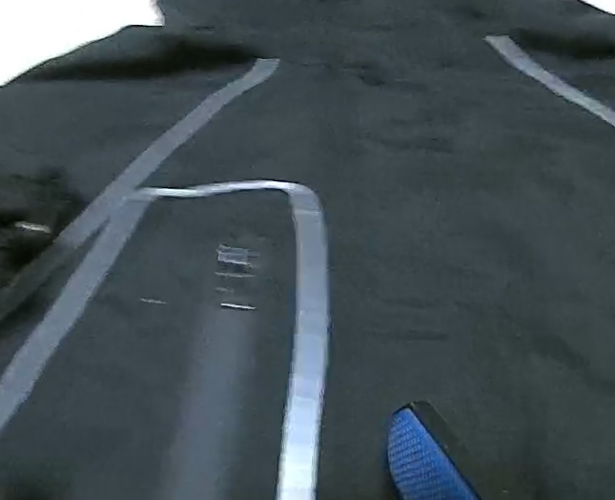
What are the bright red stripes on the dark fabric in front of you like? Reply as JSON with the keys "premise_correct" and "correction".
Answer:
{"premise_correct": false, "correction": "The stripes on the dark fabric are pale grey, not bright red."}
how far is it the grey-outlined chest panel at pixel <152, 413> to point <19, 271>
I need it in cm.
Answer:
about 8.3 centimetres
Depth estimate for the spot at pixel <438, 213>, please. I need it in cm.
Answer:
about 20.4 centimetres
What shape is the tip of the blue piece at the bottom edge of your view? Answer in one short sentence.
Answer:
Its tip is rounded.
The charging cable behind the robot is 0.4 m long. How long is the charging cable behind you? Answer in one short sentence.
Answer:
The charging cable is 0.4 m long.
How distant is point <389, 68> from point <379, 175> in cm?
Answer:
about 6.6 centimetres
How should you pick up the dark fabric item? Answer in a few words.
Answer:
Pinch a fold and lift gently.
